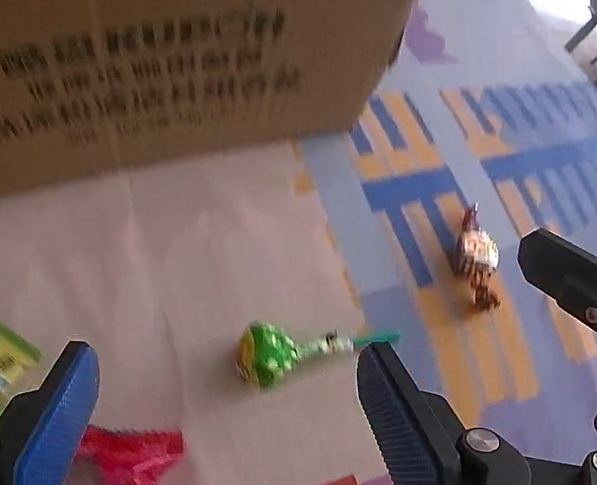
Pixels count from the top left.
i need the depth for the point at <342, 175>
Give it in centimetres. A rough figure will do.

24 cm

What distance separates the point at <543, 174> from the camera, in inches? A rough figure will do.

11 in

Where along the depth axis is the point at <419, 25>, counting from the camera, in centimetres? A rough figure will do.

32 cm

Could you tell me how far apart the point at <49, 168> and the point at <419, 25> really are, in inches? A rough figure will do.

11 in

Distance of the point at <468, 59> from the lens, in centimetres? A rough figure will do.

31 cm

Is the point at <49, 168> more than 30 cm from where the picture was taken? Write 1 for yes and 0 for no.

0

